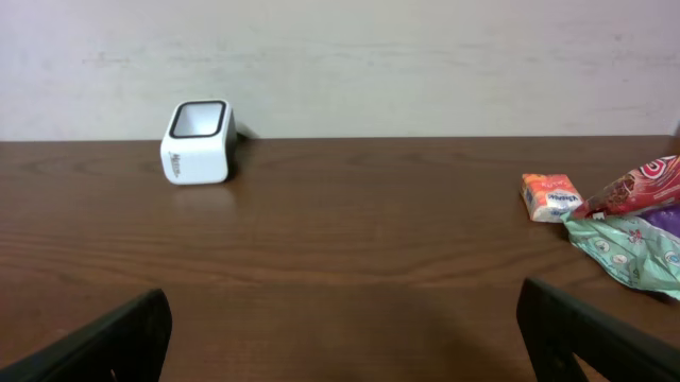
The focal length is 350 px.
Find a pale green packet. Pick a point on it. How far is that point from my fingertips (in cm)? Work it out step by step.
Where the fingertips would meet: pixel (336, 316), depth ≈ 9.5 cm
Pale green packet: pixel (633, 248), depth ≈ 31.1 cm
Ahead = object depth − fingertip depth = 31.1 − 9.5 = 21.6 cm
Right of the fingertips ≈ 27.1 cm
Down from the fingertips ≈ 1.9 cm
Straight-line distance = √(ahead² + right² + down²) = √(21.6² + 27.1² + 1.9²) = 34.7 cm
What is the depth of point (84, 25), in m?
0.538
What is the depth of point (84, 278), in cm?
33.8
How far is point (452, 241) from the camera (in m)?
0.372
